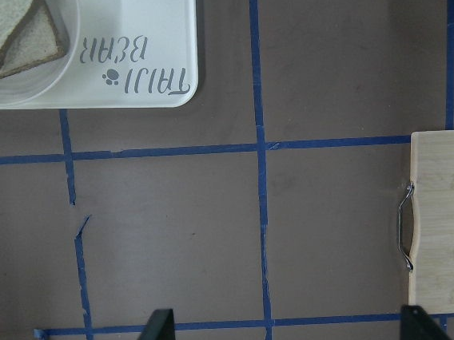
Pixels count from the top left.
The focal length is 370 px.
the bread @ (36,46) vertical alignment error from the gripper's centerline, hand camera: Up: 0.18 m.
hand lateral shift for the bread @ (36,46): Left: 0.27 m.
the bread @ (36,46) forward distance from tips along the tool axis: 0.29 m.
